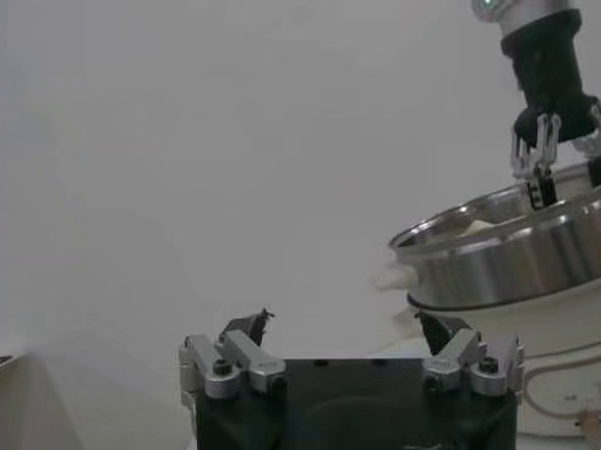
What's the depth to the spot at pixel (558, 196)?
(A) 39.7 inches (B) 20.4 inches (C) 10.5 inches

(B) 20.4 inches

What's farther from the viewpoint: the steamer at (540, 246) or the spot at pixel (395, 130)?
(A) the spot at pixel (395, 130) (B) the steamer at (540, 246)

(A) the spot at pixel (395, 130)

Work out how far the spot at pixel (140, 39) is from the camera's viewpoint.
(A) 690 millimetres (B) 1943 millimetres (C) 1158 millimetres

(A) 690 millimetres

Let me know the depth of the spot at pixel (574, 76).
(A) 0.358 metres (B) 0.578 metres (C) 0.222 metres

(A) 0.358 metres

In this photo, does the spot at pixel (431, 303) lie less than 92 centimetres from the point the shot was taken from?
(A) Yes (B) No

(A) Yes

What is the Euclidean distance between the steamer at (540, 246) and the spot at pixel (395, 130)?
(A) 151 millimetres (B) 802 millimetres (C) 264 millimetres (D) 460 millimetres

(D) 460 millimetres

